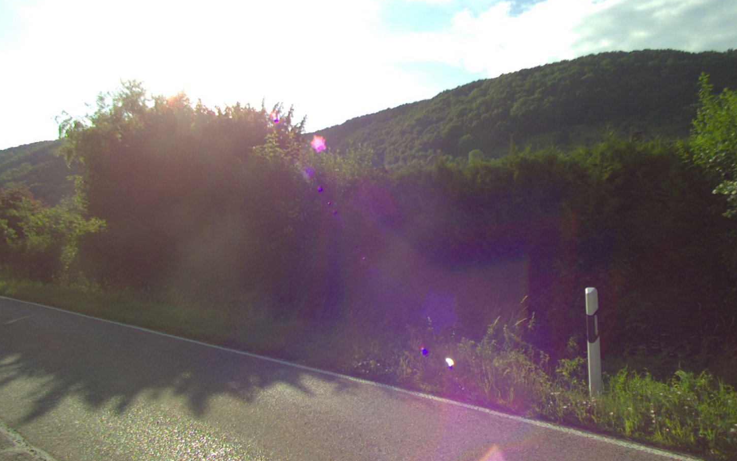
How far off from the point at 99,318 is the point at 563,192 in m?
9.04

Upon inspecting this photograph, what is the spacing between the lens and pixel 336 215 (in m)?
11.9

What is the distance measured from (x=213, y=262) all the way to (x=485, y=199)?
9022 mm

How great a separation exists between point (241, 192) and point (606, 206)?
30.1ft

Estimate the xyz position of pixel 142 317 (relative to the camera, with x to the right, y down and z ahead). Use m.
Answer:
(-4.25, 1.59, 9.31)

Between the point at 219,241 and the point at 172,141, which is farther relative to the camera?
the point at 172,141

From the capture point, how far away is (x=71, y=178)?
959 inches

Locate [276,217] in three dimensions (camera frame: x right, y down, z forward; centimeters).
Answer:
(-233, -31, 1265)

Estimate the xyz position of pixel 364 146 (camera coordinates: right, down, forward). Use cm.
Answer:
(-11, -210, 1309)

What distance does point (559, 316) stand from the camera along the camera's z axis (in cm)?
825

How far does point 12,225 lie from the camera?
25214 mm

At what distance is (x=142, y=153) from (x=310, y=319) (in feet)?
27.1

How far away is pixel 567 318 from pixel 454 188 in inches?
126

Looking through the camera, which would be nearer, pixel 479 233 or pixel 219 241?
pixel 479 233

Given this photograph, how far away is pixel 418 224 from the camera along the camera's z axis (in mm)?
10667

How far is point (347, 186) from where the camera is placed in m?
12.5

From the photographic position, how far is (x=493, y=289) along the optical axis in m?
9.91

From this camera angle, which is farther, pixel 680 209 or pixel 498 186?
pixel 498 186

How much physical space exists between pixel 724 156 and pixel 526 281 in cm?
356

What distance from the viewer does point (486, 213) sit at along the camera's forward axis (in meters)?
9.89

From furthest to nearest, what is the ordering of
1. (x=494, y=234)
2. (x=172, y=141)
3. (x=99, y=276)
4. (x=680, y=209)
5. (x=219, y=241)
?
(x=99, y=276) > (x=172, y=141) > (x=219, y=241) > (x=494, y=234) > (x=680, y=209)

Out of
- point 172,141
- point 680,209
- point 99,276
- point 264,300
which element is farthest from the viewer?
point 99,276

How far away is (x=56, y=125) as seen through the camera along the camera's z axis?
23689mm
